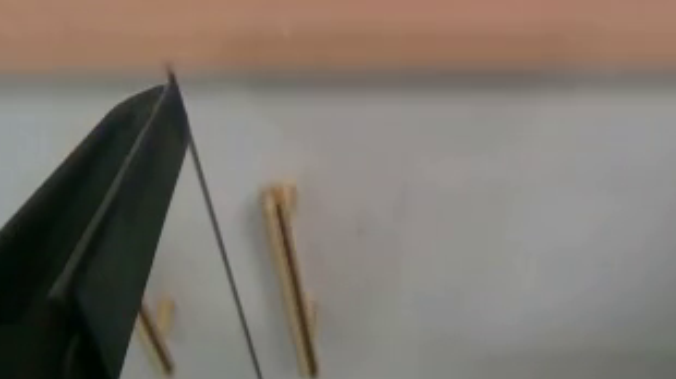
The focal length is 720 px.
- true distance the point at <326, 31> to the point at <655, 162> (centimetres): 15.1
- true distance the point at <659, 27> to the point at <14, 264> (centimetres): 22.7
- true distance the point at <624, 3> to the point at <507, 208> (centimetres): 10.6
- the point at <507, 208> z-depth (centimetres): 31.9
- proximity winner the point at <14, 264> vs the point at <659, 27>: point at <14, 264>
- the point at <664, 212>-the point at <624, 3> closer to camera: point at <624, 3>
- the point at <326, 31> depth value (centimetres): 25.3
